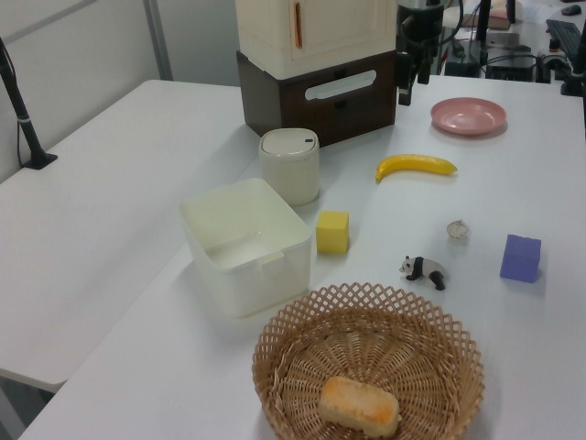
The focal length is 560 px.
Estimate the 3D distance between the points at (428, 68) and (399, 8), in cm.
14.7
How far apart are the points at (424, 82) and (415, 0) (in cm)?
20.0
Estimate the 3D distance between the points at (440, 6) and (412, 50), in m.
0.082
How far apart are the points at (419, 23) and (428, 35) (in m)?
0.027
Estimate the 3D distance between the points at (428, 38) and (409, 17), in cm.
4.6
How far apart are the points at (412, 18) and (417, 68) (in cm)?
8.4
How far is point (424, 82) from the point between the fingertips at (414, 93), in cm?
4.4
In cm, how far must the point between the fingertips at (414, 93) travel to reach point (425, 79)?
4.5
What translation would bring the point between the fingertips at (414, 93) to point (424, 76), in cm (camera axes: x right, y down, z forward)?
2.3, -3.5, 1.9
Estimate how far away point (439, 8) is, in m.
0.927
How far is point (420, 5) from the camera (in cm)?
89.5
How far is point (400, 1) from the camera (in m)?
0.913
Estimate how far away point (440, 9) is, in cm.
92.3
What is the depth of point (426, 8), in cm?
91.2
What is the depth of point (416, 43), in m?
0.944
